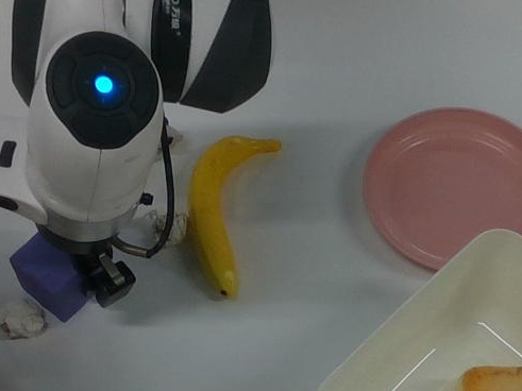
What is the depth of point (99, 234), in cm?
72.5
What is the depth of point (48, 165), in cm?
61.7
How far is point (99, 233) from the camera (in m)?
0.721
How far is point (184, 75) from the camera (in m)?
0.662
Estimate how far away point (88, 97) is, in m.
0.577
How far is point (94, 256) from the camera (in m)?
0.802
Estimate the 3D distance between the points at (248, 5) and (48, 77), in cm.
15.7
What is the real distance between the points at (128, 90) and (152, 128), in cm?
2.8
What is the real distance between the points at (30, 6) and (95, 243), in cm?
20.2
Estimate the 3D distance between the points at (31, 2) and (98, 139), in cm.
12.0
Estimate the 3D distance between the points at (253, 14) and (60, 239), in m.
0.240
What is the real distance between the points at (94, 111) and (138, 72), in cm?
3.8
